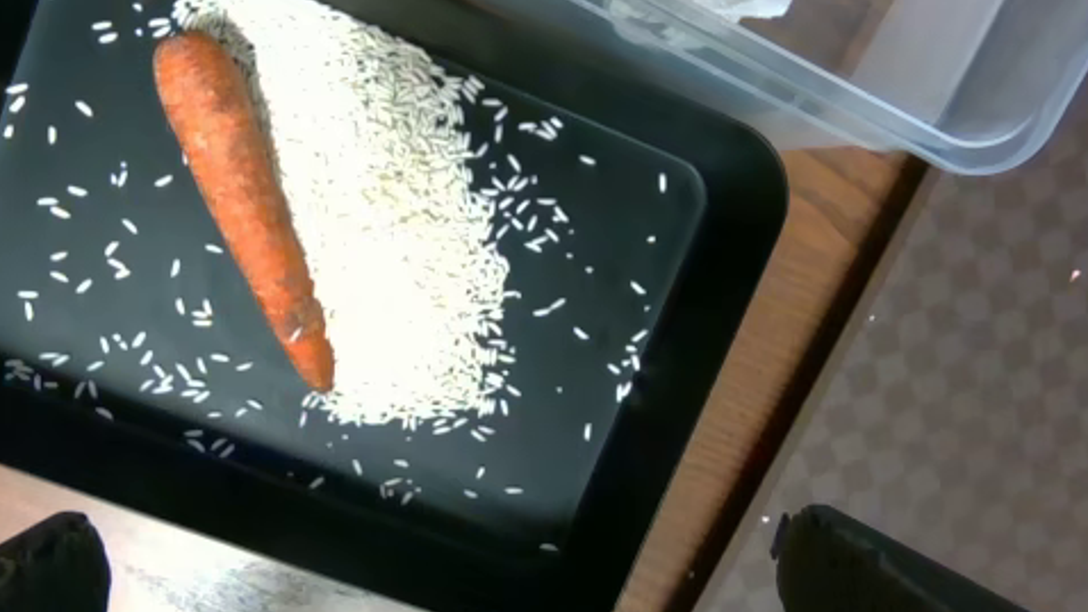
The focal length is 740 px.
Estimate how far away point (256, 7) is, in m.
0.259
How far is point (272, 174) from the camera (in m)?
0.254
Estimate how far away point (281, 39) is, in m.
0.260
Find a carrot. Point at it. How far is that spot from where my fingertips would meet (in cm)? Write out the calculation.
Where the fingertips would meet: pixel (428, 550), depth ≈ 9.5 cm
Carrot: pixel (199, 80), depth ≈ 23.5 cm
Ahead = object depth − fingertip depth = 23.5 − 9.5 = 14.0 cm
Right of the fingertips ≈ -7.4 cm
Down from the fingertips ≈ -10.0 cm
Distance = √(ahead² + right² + down²) = √(14.0² + (-7.4)² + (-10.0)²) = 18.7 cm
